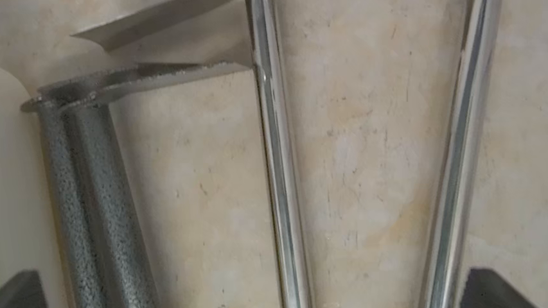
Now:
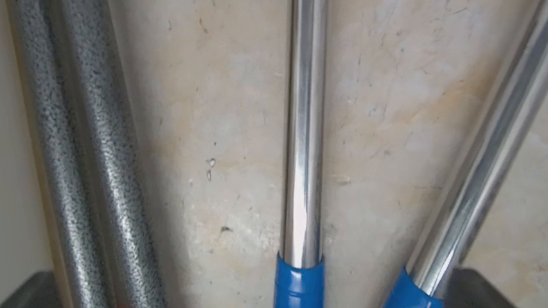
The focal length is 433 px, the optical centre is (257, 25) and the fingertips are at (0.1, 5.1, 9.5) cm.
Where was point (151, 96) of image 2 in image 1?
[167, 255]
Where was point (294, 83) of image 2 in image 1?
[276, 225]
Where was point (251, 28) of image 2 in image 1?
[241, 185]
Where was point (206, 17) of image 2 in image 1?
[205, 181]
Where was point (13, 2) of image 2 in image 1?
[56, 195]
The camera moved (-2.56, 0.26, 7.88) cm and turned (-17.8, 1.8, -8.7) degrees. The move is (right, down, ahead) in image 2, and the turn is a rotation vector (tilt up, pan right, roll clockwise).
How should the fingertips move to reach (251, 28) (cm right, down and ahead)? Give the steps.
Match in image 1: (241, 185)
Lens distortion: small
With the camera's turn undone = (241, 185) rotated by (17.8, -1.8, 8.7) degrees = (216, 39)
Disparity in x = 216 − 251 = -35 px
Pixels from centre = 216 − 257 = -41 px
Depth = (focal length × move right − pixels from centre × move ahead) / disparity = (433 × (-2.56) − (-41) × 7.88) / (-35) = (-1108.48 − (-323.08)) / (-35) = -785.4 / (-35) = 22.4 cm
Right of the camera = (x − centre x) × depth / focal length = (251 − 257) × 22.4 / 433 = -0.3 cm
Down from the camera = (y − centre y) × depth / focal length = (28 − 25) × 22.4 / 433 = 0.2 cm
From the fingertips = (right, down, depth) − fingertips = (-0.3, 0.2, 22.4) − (0.1, 5.1, 9.5) = (-0.4, -4.9, 12.9) cm
Between the fingers? no
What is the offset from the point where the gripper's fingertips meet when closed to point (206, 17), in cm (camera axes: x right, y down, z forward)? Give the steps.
Match in image 1: (205, 181)
Lens distortion: small, but non-square pixels can throw off triangulation
Estimated depth ≈ 23.5 cm
Right of the camera = (x − centre x) × depth / focal length = (206 − 257) × 23.5 / 433 = -2.8 cm
Down from the camera = (y − centre y) × depth / focal length = (17 − 25) × 23.5 / 433 = -0.4 cm
From the fingertips = (right, down, depth) − fingertips = (-2.8, -0.4, 23.5) − (0.1, 5.1, 9.5) = (-2.9, -5.5, 14.0) cm
Between the fingers? no
